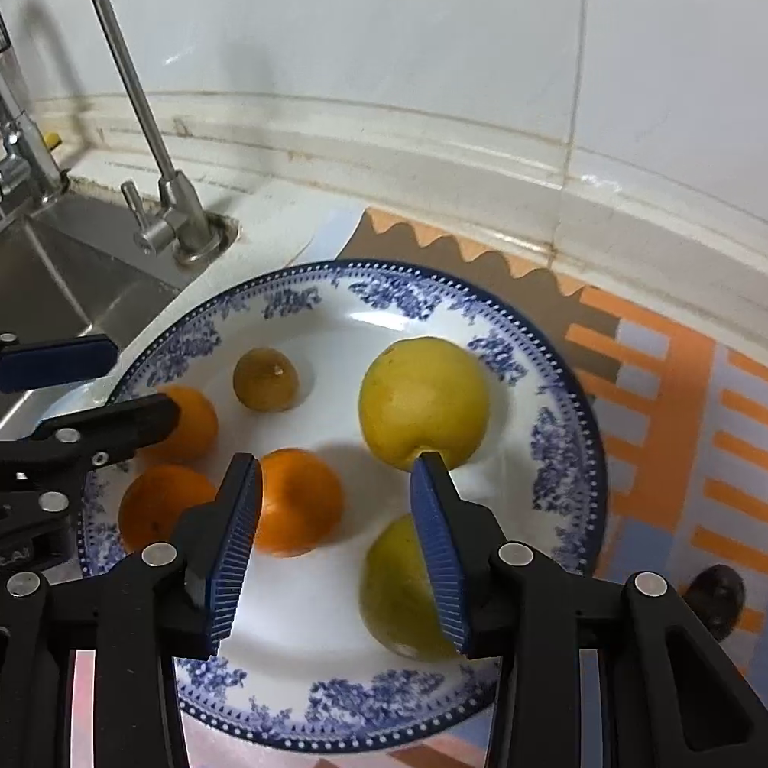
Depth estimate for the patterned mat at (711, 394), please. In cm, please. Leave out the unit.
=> 17.1
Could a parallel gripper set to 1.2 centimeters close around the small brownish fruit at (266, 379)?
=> No.
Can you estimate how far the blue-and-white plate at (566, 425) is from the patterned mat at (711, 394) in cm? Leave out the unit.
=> 8.8
